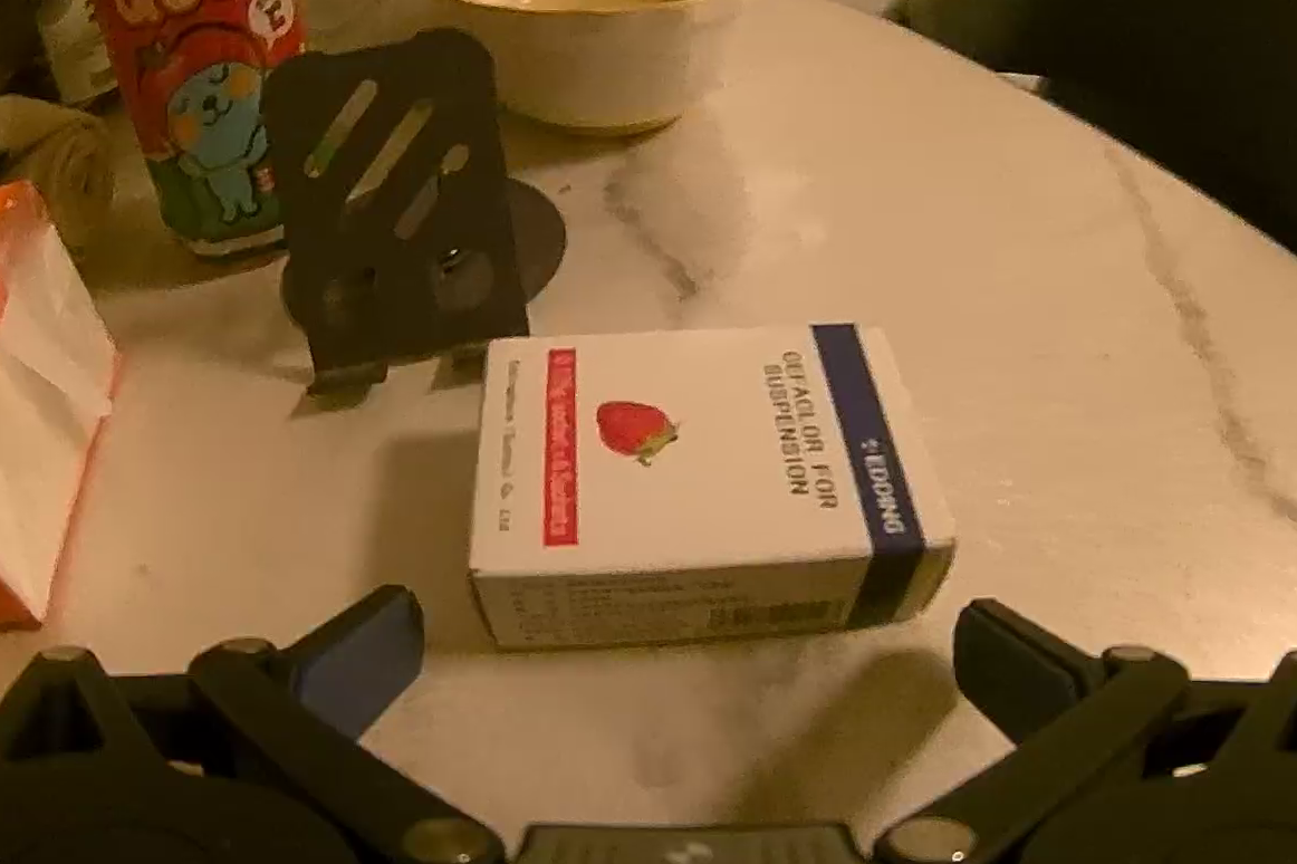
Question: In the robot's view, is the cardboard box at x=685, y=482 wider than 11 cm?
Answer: No.

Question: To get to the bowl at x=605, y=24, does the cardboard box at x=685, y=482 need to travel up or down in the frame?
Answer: Up.

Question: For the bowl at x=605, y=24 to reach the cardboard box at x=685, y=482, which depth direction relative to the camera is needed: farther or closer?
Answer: Closer.

